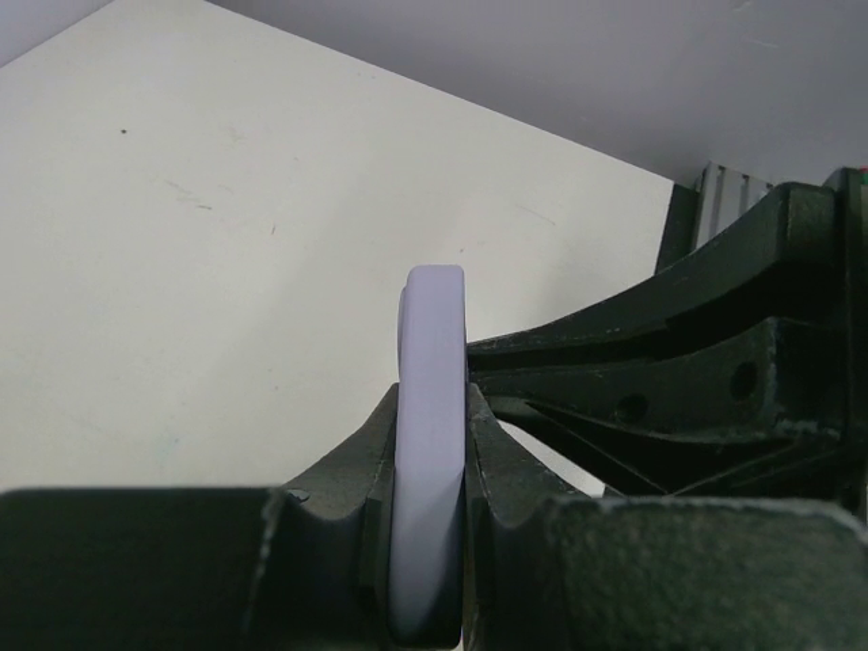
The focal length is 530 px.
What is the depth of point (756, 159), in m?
0.625
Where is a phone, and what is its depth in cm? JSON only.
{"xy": [434, 326], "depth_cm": 10.1}
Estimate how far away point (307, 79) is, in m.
0.555
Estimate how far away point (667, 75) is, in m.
0.595
